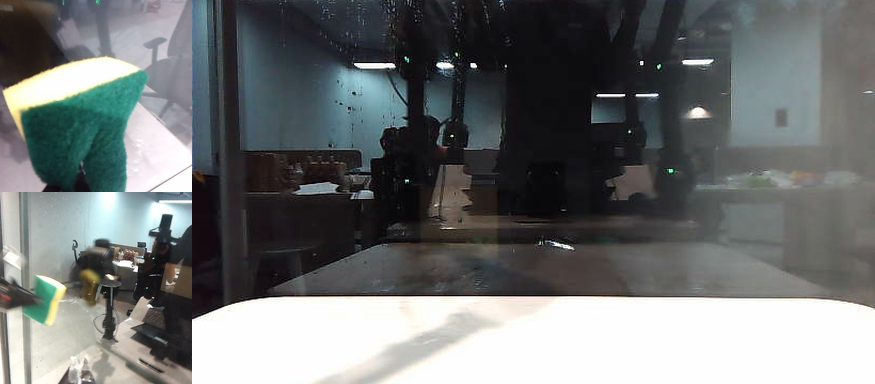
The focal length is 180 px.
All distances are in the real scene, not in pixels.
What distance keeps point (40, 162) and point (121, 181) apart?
5.7 cm

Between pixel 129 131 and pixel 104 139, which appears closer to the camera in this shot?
pixel 104 139

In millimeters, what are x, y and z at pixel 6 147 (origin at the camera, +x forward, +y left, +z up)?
(705, 354, -205)

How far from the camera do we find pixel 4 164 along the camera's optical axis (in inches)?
25.79

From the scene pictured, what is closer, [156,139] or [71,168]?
[71,168]

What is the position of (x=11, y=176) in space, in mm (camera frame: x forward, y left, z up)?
(625, 294, -281)

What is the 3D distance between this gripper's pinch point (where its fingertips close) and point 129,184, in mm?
587

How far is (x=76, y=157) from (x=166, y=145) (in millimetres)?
712

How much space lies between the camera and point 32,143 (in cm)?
7.5

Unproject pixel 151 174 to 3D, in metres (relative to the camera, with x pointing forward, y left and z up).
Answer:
(0.634, -0.191, -0.268)

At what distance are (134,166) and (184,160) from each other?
184 mm

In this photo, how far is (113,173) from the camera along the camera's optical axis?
0.348 feet

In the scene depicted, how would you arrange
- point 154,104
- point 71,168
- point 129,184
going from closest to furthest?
point 71,168 → point 129,184 → point 154,104

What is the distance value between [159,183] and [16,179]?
1.587ft

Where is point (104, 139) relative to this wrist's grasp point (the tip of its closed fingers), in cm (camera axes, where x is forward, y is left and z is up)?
(-0.1, -1.8, 1.6)

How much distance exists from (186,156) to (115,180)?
0.678 metres

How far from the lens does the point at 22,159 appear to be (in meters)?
0.670

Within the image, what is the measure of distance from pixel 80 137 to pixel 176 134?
761mm

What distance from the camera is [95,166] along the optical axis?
3.91 inches

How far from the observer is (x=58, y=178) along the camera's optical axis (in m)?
0.078

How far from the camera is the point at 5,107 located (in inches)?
34.05

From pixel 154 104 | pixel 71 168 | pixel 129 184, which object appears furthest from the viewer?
pixel 154 104

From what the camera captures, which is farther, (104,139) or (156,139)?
(156,139)

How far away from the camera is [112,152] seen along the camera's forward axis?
0.099 meters

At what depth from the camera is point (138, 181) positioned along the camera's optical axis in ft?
2.021
